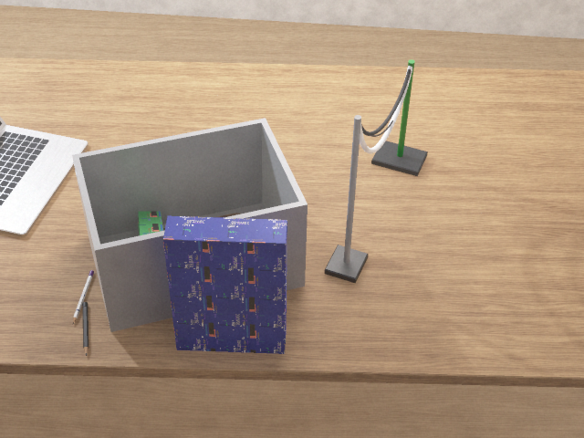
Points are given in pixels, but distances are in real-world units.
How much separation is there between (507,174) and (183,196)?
0.72 meters

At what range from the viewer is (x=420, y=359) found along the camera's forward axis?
1.67 meters

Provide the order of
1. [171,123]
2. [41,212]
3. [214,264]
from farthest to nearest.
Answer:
[171,123] → [41,212] → [214,264]

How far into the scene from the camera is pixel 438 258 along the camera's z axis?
6.083 feet

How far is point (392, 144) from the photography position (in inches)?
82.10

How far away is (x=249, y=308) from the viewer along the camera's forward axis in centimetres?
159.2

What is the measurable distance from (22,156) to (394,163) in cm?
82.6

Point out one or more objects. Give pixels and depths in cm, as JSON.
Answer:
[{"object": "pencil", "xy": [83, 296], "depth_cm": 176.2}]

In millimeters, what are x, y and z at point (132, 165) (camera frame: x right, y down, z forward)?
(-308, -103, 1780)

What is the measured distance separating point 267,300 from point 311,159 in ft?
1.87

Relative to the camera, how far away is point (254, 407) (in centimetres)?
264.3

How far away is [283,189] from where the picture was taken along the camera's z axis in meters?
1.75

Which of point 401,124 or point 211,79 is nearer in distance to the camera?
point 401,124

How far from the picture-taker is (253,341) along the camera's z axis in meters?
1.66

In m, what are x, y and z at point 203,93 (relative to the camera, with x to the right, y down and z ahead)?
(-0.214, -0.305, 2.239)

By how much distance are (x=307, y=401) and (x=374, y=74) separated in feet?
3.19

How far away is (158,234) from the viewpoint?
158.4 cm

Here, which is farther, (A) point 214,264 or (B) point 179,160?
(B) point 179,160
